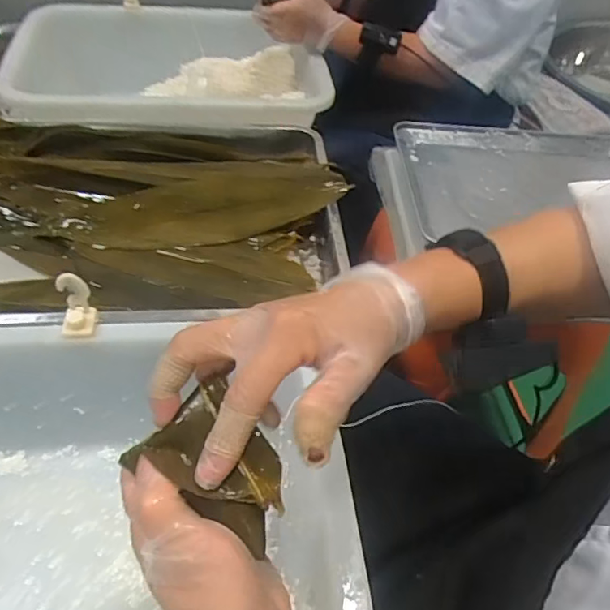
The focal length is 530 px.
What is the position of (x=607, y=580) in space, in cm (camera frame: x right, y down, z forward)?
(13.1, 11.9, 22.6)

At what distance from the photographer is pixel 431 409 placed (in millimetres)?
533

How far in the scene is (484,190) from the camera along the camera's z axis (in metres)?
0.635

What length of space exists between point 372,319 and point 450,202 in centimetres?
37.7

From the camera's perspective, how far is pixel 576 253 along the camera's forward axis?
1.094 ft

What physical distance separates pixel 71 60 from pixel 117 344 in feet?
2.753

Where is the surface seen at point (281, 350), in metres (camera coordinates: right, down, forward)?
(-0.012, 0.023, 0.267)

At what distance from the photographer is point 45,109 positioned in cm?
80.0

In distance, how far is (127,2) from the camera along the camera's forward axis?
1064 mm

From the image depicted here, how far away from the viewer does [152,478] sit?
26.4cm

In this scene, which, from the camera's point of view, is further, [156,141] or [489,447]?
[156,141]

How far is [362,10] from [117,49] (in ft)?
1.670

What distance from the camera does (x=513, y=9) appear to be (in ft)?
2.943

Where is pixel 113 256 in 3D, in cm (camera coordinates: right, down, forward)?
(-23.7, -5.9, 65.2)

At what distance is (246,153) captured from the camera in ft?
2.582

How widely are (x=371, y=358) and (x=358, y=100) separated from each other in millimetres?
859

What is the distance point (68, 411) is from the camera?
1.817 ft

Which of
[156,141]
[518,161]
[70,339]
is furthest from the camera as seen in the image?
[156,141]

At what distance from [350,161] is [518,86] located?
0.396 meters

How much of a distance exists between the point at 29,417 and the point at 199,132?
1.568 ft

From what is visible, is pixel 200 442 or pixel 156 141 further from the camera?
pixel 156 141

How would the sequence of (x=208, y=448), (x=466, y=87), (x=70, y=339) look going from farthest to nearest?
1. (x=466, y=87)
2. (x=70, y=339)
3. (x=208, y=448)

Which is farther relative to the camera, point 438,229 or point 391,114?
point 391,114
